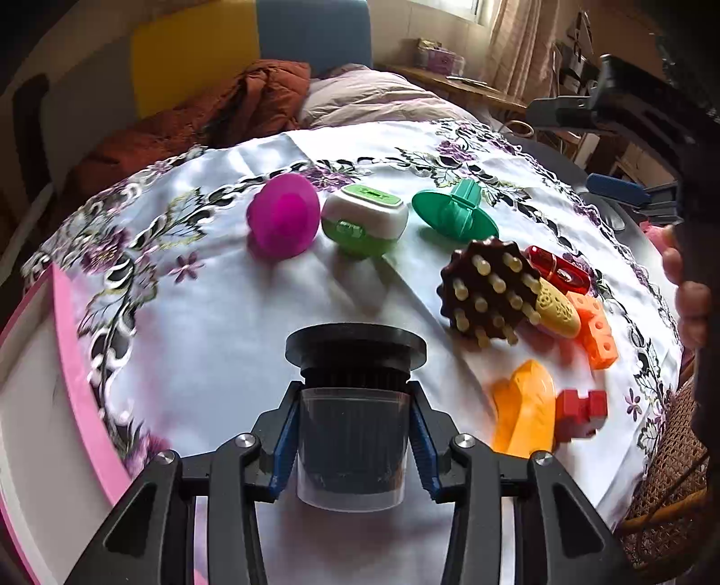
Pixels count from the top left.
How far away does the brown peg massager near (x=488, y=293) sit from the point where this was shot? It's 13.7 centimetres away.
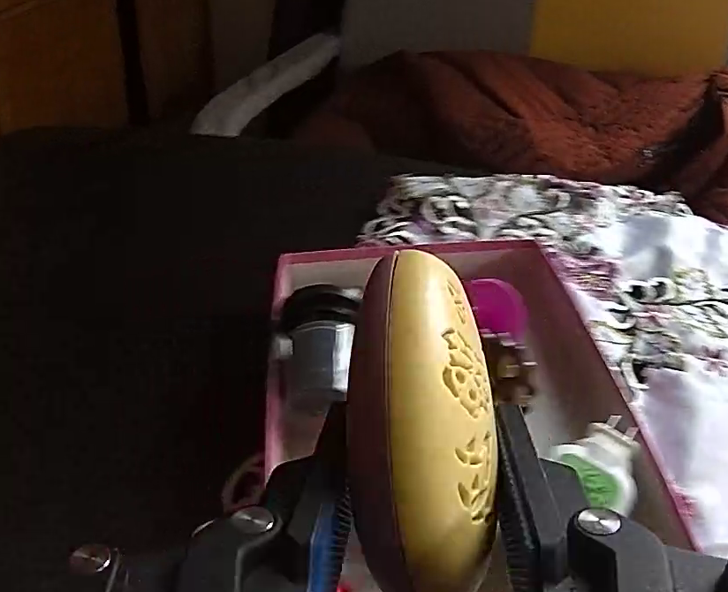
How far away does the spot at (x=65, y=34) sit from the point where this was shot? It's 88.7 centimetres away.
